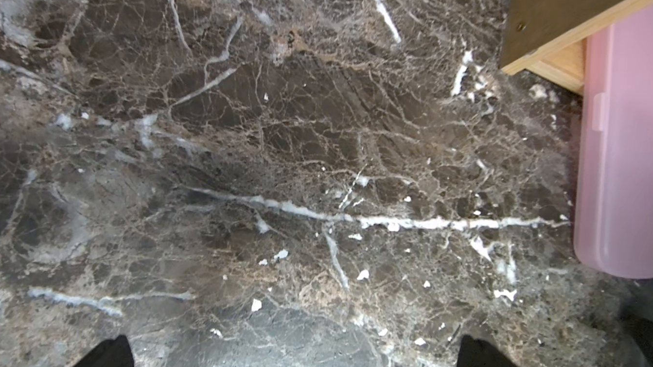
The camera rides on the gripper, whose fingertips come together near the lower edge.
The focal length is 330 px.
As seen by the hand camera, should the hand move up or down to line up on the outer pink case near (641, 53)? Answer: Up
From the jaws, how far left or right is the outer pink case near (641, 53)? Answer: Right 23.1 cm
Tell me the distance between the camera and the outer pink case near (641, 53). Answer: 22.1 cm
